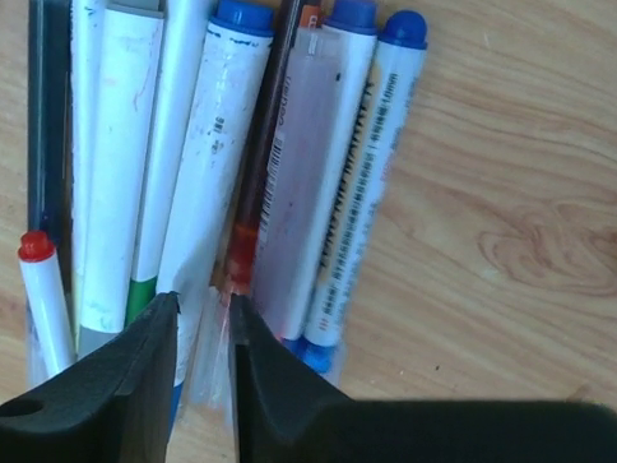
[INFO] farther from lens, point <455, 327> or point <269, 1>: point <455, 327>
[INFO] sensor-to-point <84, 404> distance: 72 mm
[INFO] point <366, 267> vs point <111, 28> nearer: point <111, 28>
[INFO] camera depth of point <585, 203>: 162 mm
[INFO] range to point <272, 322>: 154 mm
